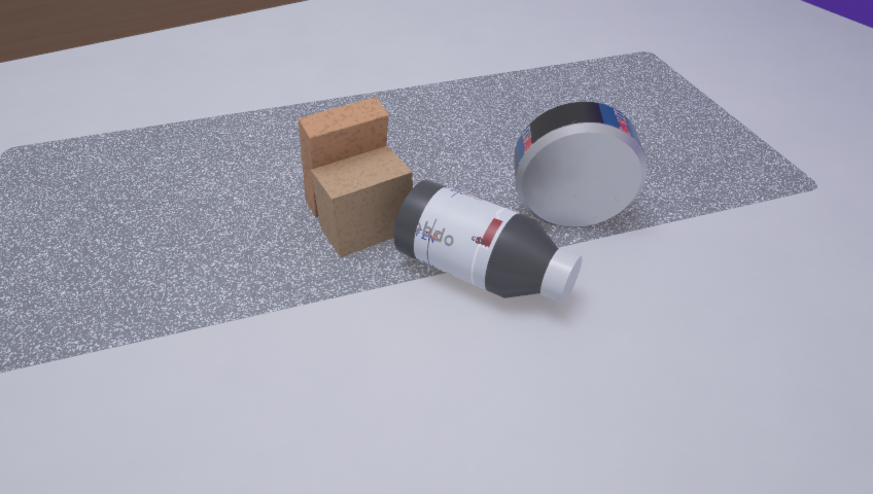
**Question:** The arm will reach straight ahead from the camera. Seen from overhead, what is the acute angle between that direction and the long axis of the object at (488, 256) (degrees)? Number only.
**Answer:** 59

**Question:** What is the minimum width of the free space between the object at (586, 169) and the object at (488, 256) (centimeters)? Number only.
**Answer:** 2.6

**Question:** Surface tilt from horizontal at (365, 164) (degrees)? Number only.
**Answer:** 0

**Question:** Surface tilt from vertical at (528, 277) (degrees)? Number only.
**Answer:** 16

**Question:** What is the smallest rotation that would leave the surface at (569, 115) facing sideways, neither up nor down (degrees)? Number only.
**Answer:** 73

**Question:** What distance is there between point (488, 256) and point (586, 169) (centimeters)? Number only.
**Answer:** 9.5

